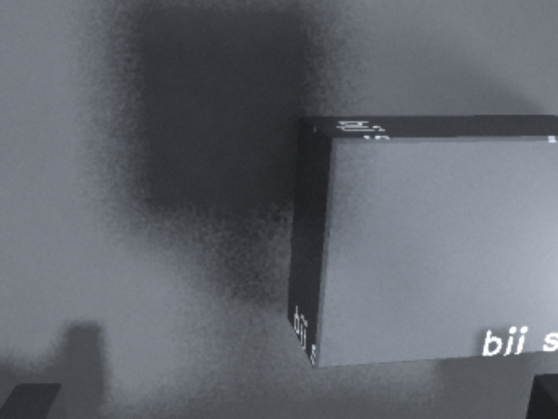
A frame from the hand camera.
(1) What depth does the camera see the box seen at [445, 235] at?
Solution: Its depth is about 128 millimetres.
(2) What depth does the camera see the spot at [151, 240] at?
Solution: Its depth is about 142 millimetres.
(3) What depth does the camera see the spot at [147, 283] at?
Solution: Its depth is about 145 millimetres.
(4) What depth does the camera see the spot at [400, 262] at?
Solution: Its depth is about 128 millimetres.
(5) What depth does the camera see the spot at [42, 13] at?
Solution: Its depth is about 123 millimetres.
